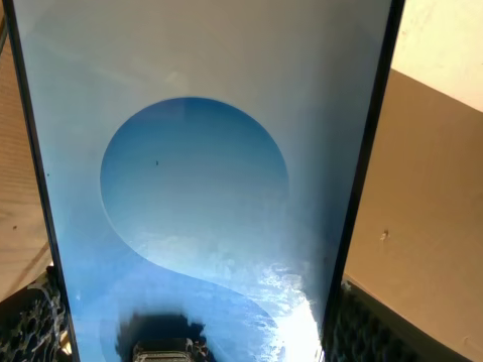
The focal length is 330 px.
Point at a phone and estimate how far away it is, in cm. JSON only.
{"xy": [202, 100], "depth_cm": 6.8}
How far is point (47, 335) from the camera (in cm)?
8.8
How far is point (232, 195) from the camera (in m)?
0.075
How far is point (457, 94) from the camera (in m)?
0.626
